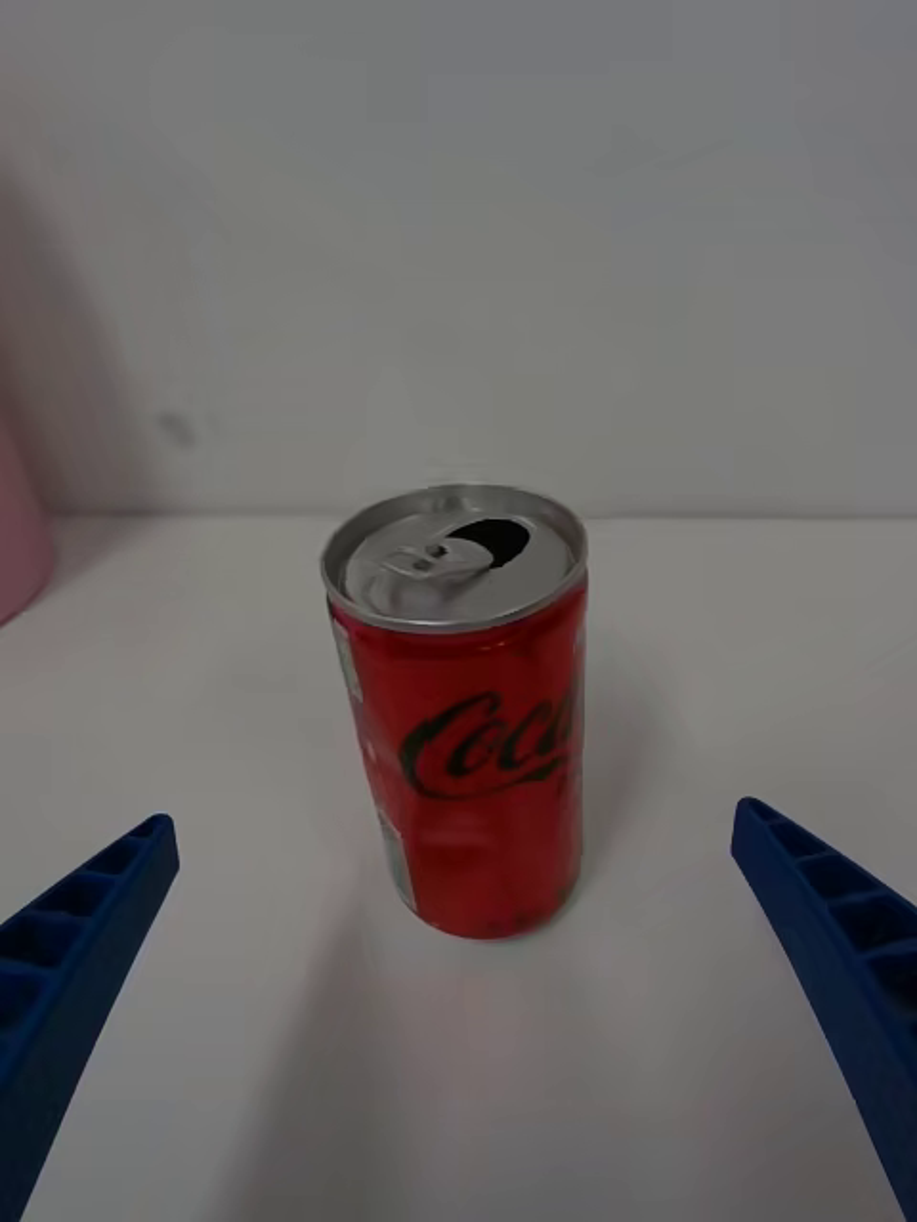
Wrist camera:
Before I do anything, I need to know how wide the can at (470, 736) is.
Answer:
Roughly 1.9 in.
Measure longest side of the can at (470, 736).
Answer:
Roughly 4.4 in.
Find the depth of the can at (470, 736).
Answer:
Roughly 5.7 in.
